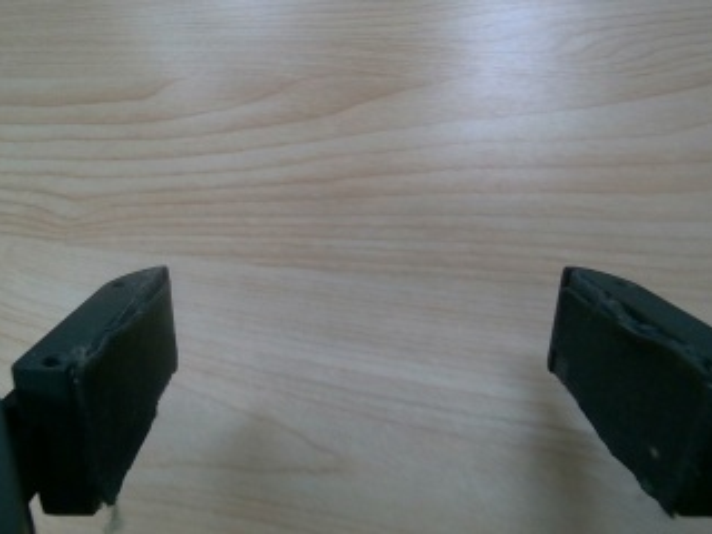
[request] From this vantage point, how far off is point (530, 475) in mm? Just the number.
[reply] 101
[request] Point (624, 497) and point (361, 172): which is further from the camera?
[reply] point (361, 172)
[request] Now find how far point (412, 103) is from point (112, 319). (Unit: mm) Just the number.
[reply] 130
